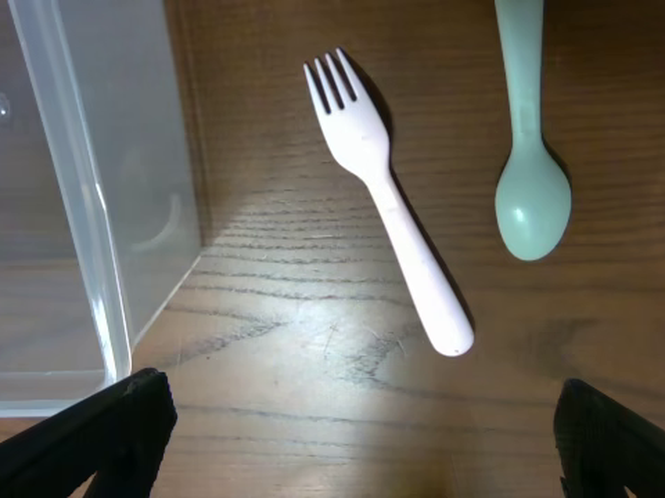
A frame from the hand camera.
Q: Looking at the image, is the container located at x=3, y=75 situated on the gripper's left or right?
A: left
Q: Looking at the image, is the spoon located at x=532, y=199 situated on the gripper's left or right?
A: right
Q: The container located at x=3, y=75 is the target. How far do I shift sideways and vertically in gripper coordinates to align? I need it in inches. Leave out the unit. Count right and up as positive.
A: -6.2, 2.3
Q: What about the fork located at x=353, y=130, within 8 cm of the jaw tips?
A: no
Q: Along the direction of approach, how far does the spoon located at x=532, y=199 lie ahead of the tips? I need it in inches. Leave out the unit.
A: 4.7
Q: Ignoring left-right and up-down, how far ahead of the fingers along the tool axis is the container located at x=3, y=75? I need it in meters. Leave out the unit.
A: 0.139
